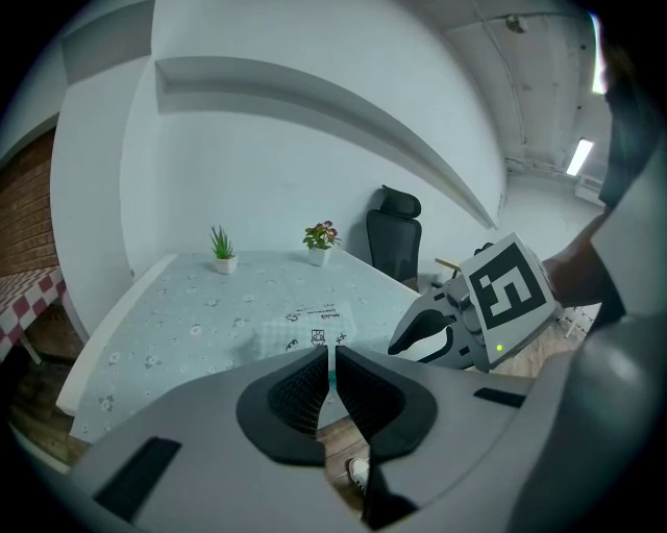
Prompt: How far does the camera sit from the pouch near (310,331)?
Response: 18.7 cm

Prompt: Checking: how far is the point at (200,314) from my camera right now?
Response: 23.7 cm

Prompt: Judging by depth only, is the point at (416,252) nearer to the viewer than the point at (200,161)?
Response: no

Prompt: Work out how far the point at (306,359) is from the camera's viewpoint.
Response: 8.5 cm

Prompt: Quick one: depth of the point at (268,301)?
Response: 32.2 cm

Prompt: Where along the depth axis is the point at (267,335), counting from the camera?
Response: 15.9 cm

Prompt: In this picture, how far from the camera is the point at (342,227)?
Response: 84.1 cm

